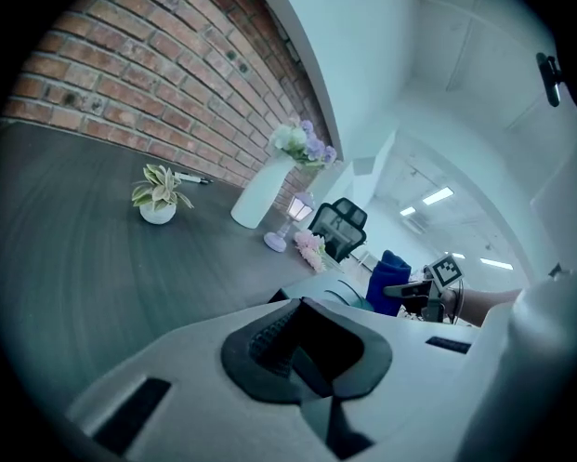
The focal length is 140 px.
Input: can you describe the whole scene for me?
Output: a gripper's dark jaws are in the foreground, facing a dark tabletop beside a brick wall. on the table there's a small potted plant, a pale vase of flowers, a little lamp and some pink flowers. behind that is a bright room with an office chair, and a person's arm is reaching in from the right near some other equipment.
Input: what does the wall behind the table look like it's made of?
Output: it looks like brick.
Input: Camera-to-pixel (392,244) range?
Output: Approximately 4.61 m
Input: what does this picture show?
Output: a wide-angle view from a gripper of a dark table with a plant, a vase of flowers and a small lamp, in a bright white room with a brick wall on one side.
